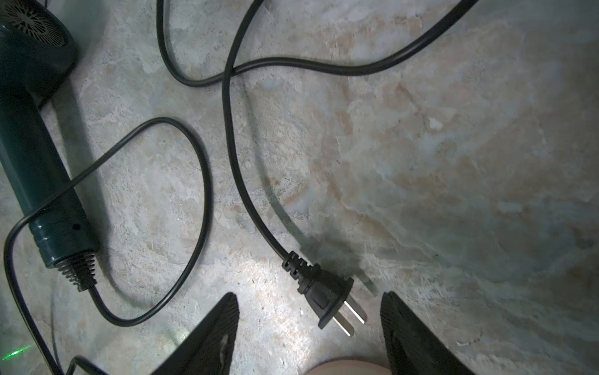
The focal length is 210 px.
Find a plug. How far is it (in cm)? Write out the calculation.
Position in the image: (325, 289)
Endpoints: (307, 302), (344, 280)
Size in pixels = sqrt((344 - 307)^2 + (302 - 280)^2) = 43 px
Physical size: about 2.4 cm
Depth = focal length * physical size / size in pixels = 210 * 2.4 / 43 = 11.7 cm
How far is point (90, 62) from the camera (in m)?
0.22
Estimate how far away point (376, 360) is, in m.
0.12
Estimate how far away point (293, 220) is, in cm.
14.3
